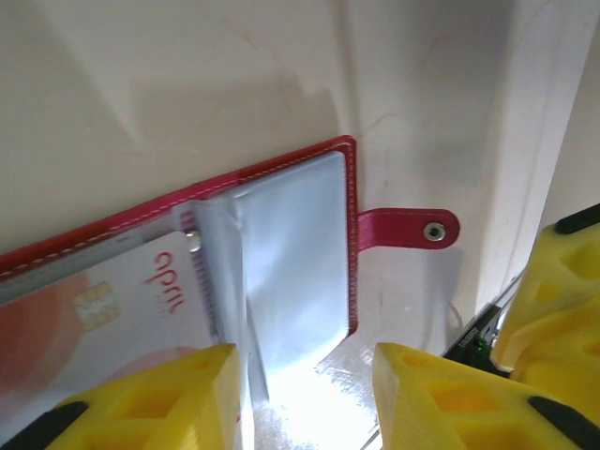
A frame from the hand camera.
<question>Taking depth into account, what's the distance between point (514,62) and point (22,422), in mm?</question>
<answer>~339 mm</answer>
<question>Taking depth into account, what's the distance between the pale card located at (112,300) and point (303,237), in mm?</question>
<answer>~66 mm</answer>
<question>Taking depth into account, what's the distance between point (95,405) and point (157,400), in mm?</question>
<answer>~12 mm</answer>
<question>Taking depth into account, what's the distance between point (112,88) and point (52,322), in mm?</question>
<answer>~56 mm</answer>
